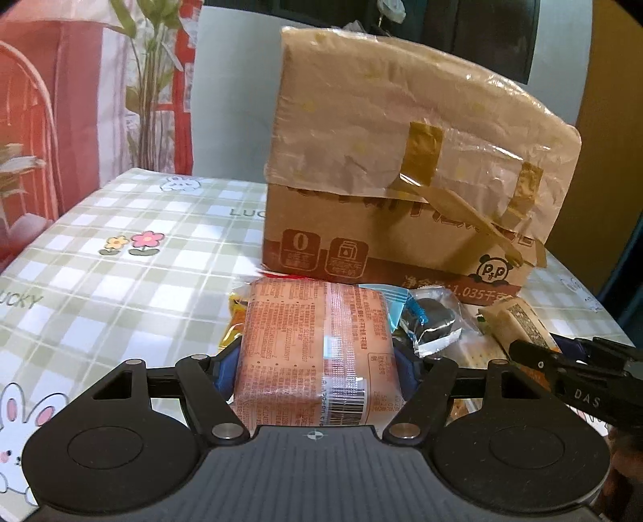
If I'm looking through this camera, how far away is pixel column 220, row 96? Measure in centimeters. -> Roughly 99.7 centimeters from the viewpoint.
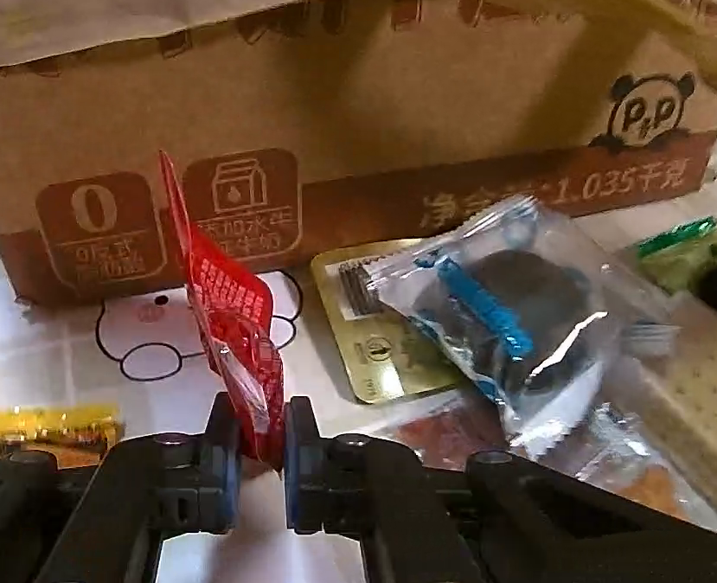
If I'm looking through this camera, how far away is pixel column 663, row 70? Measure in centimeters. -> Roughly 21.2 centimeters from the viewpoint.
